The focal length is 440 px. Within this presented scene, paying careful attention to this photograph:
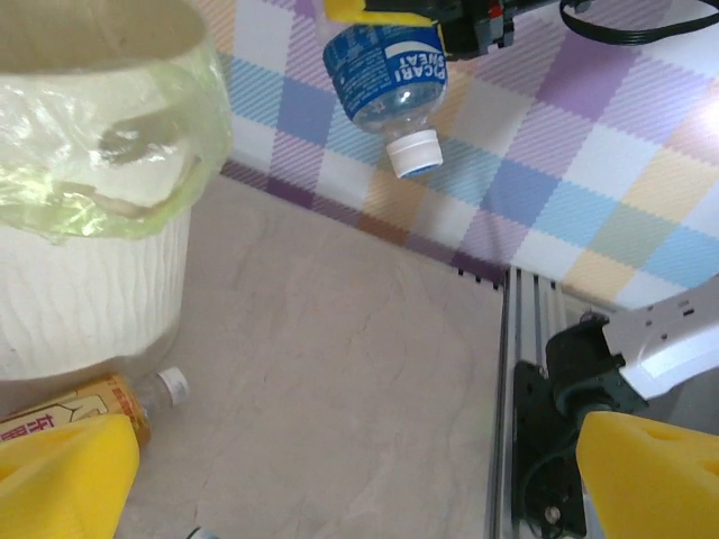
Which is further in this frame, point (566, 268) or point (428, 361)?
point (566, 268)

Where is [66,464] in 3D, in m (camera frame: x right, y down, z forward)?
(-0.047, 0.032, 0.072)

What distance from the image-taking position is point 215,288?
531mm

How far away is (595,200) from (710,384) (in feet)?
1.021

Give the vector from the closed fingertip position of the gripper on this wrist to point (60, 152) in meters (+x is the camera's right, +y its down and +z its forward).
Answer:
(-0.145, -0.094, 0.122)

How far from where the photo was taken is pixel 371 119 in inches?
10.21

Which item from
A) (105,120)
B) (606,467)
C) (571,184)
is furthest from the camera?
(571,184)

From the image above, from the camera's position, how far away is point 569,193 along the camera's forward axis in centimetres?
64.4

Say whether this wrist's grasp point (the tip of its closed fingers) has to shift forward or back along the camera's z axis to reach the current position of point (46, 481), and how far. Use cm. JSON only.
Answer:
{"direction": "back", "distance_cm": 2.5}

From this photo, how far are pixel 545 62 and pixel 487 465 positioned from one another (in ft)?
1.606

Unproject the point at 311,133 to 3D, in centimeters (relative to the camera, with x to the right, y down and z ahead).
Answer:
(-6.6, -22.2, 70.8)

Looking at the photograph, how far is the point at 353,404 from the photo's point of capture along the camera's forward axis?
0.459 meters

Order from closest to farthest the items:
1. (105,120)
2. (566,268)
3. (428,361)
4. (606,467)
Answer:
1. (606,467)
2. (105,120)
3. (428,361)
4. (566,268)

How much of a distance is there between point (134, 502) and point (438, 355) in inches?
13.81

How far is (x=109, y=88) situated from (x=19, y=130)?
4.5cm

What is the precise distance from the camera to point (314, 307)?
549 mm

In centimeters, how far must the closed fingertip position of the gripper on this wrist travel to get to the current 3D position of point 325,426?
36.1

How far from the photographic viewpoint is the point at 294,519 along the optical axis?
36.3cm

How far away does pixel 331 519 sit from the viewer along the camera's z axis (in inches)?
14.58

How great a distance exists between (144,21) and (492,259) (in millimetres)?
588

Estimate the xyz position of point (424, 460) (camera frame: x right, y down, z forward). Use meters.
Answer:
(0.070, 0.187, 0.432)

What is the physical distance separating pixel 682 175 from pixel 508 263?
0.865 ft

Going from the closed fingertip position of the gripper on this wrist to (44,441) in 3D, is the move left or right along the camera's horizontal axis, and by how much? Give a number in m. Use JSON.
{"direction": "left", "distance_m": 0.055}

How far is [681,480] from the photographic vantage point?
6.5 cm

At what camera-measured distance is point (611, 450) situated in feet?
0.268

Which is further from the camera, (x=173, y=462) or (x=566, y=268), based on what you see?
(x=566, y=268)

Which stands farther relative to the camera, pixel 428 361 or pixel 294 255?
pixel 294 255
